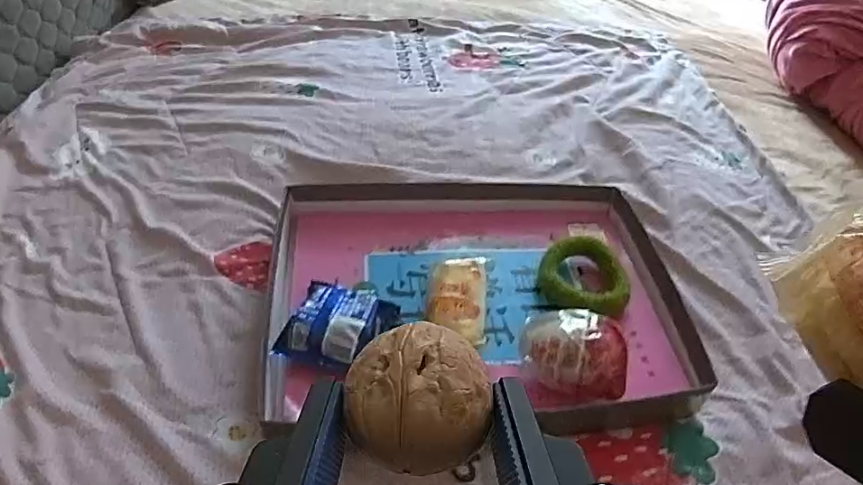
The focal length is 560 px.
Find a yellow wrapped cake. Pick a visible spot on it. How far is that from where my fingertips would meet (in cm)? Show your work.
Where the fingertips would meet: at (422, 393), depth ≈ 13.1 cm
Yellow wrapped cake: at (458, 303), depth ≈ 38.4 cm
Ahead = object depth − fingertip depth = 38.4 − 13.1 = 25.3 cm
Right of the fingertips ≈ 2.4 cm
Down from the fingertips ≈ 0.3 cm
Distance = √(ahead² + right² + down²) = √(25.3² + 2.4² + 0.3²) = 25.4 cm
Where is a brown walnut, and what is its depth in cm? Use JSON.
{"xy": [419, 396], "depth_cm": 10.6}
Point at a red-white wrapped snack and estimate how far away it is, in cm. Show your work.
Pixel: (575, 347)
Edge pixels: (523, 362), (627, 349)
Apparent size = √((627 − 523)² + (362 − 349)²) = 105 px
Real size ≈ 6.9 cm
Distance = focal length × real size ÷ apparent size = 560 × 6.9 ÷ 105 = 36.8 cm
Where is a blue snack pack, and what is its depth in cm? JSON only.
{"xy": [333, 321], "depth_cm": 36.8}
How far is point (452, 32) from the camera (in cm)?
82.2
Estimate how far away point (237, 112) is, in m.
0.594
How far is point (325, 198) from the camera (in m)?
0.478
